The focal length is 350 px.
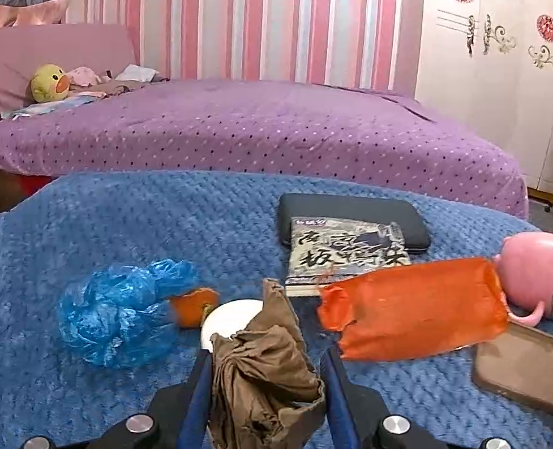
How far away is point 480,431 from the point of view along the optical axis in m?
0.156

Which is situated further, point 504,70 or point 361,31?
point 361,31

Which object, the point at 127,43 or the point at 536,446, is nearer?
the point at 536,446

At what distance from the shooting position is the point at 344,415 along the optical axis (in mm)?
76

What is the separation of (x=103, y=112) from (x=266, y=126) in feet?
2.252

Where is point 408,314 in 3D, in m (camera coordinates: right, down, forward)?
(0.087, 0.057, 0.212)

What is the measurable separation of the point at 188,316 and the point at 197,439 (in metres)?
0.148

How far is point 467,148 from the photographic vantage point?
0.937 meters

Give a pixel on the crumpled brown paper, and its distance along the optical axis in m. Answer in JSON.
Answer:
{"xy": [264, 392], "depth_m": 0.092}

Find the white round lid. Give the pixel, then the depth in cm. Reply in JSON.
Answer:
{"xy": [223, 316], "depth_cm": 21.7}

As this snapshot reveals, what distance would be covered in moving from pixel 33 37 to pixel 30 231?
192.0cm

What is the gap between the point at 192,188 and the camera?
404 mm

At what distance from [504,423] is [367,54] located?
9.435 ft

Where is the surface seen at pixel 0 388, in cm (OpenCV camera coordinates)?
(-17.8, 9.7, 15.3)

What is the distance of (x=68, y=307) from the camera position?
18.7 centimetres

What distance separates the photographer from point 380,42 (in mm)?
2475

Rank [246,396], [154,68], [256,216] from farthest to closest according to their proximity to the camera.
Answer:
[154,68] > [256,216] > [246,396]

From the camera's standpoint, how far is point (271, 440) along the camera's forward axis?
8.5 cm

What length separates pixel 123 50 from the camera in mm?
2439
